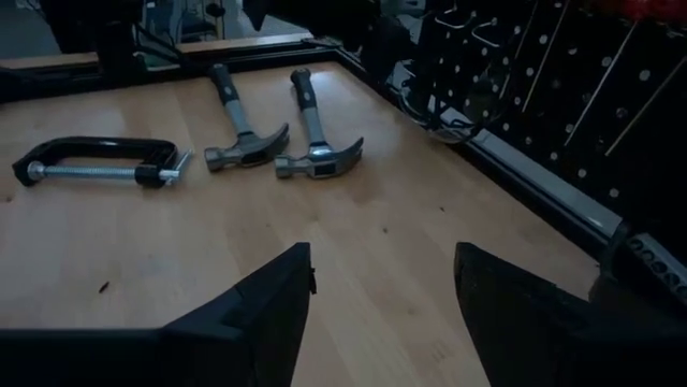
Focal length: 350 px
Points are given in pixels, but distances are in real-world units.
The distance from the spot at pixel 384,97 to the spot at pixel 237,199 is 316 mm.
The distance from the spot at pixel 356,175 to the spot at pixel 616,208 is 253 mm.
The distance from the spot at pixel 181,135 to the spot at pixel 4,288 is 236 mm.
